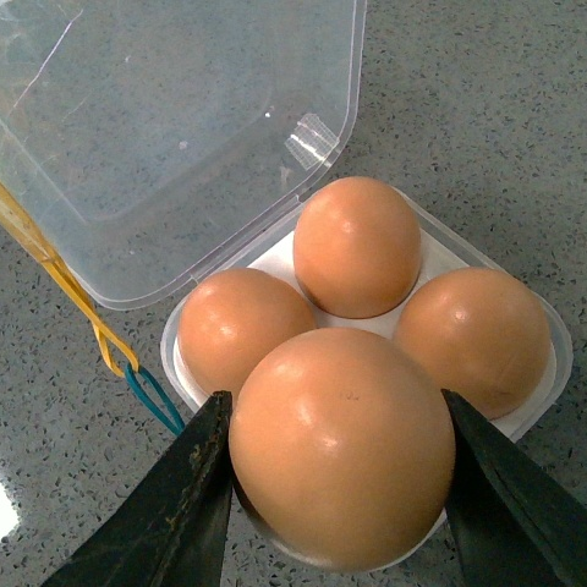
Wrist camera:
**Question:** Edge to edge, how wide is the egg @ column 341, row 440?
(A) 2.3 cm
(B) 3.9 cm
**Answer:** B

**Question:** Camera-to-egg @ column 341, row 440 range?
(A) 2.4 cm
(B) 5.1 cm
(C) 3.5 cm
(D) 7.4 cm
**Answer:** D

